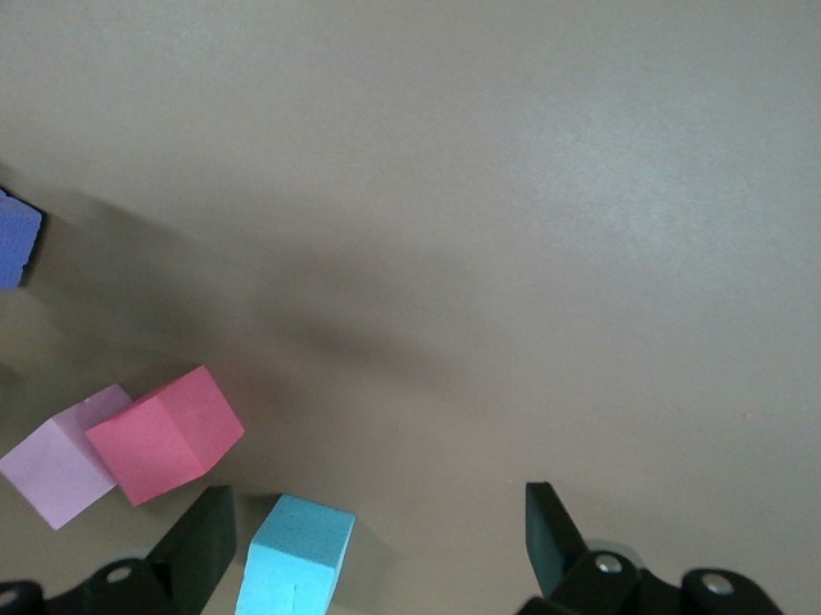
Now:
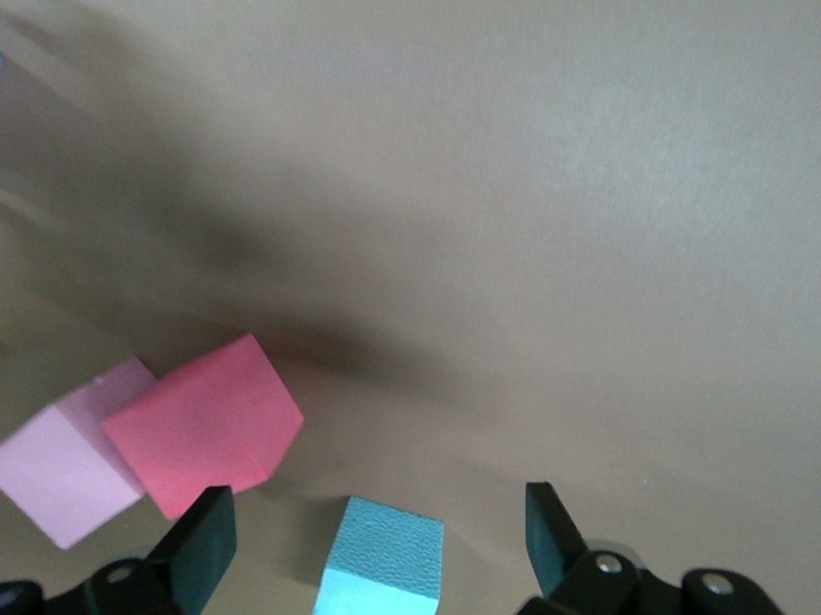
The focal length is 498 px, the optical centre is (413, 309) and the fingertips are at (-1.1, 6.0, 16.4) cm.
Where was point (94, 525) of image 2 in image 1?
[79, 510]
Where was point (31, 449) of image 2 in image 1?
[32, 451]
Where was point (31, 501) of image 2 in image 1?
[32, 491]
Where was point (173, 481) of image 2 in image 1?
[137, 475]
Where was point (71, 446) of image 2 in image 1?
[62, 449]
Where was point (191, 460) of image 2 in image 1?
[150, 460]
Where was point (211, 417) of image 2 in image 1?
[166, 427]
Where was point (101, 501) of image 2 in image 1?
[84, 491]
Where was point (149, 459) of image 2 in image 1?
[119, 459]
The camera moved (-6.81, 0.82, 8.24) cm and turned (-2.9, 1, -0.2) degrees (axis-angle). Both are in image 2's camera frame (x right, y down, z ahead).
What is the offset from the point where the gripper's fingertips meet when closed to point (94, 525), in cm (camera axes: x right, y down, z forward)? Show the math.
Match in image 1: (79, 510)
Lens distortion: small
With the camera's turn undone = (79, 510) rotated by (2.9, -1, 0.2) degrees = (72, 482)
Shift in y = 482 - 525 = -43 px
Pixels from centre = 482 - 309 = 173 px
Depth = (focal length * move down - pixels from centre * move ahead) / shift = (498 * 0.82 - 173 * 8.24) / (-43) = (408.36 - 1425.52) / (-43) = -1017.16 / (-43) = 23.7 cm
Right of the camera ≈ -15.4 cm
Down from the camera ≈ 10.5 cm
Offset = (right, down, depth) - fingertips = (-15.4, 10.5, 23.7) - (-1.1, 6.0, 16.4) = (-14.3, 4.5, 7.3) cm
Is that point where the fingertips would close? no
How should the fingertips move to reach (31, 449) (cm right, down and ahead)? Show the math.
Match in image 1: (32, 451)
Lens distortion: small, but the parallax is too slight for a reliable depth
Depth ≈ 23.5 cm
Right of the camera ≈ -18.3 cm
Down from the camera ≈ 6.7 cm
Offset = (right, down, depth) - fingertips = (-18.3, 6.7, 23.5) - (-1.1, 6.0, 16.4) = (-17.2, 0.7, 7.1) cm
Is that point where the fingertips would close? no
